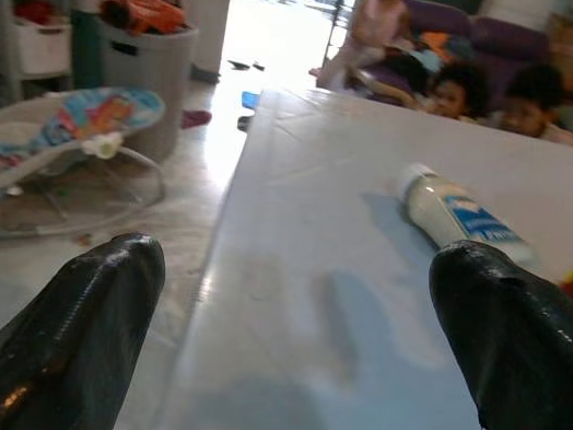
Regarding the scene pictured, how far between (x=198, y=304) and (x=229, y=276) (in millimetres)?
35

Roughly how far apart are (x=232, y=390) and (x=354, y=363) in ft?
0.239

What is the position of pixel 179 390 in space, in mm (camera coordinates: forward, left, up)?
(207, 51, -83)

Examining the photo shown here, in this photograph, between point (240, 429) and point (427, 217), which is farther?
point (427, 217)

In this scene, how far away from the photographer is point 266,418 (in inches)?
8.05

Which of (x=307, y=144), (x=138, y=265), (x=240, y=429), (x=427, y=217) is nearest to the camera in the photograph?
(x=138, y=265)

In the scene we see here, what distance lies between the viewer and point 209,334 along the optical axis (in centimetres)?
24.1

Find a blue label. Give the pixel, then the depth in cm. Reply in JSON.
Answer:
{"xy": [457, 211], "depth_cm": 37.5}

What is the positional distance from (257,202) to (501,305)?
311mm

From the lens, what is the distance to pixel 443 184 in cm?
41.1

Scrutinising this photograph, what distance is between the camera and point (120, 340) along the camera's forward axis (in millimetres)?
78

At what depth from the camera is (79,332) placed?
2.50 inches

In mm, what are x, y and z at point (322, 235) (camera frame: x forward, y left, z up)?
(358, -28, -17)

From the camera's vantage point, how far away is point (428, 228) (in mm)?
393

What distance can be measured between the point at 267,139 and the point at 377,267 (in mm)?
233

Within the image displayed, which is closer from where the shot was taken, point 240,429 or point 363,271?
point 240,429

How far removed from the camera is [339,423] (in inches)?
8.36

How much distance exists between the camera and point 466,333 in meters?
0.088
